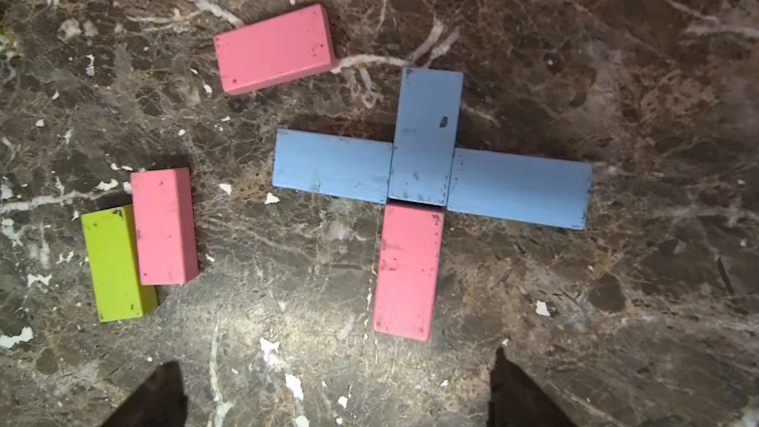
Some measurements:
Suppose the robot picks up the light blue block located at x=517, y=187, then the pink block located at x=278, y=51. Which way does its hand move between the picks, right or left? left
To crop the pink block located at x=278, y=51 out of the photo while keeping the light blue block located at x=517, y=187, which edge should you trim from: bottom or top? top
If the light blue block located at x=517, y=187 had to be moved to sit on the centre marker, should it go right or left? left
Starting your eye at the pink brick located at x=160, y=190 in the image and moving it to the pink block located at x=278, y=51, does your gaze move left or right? right
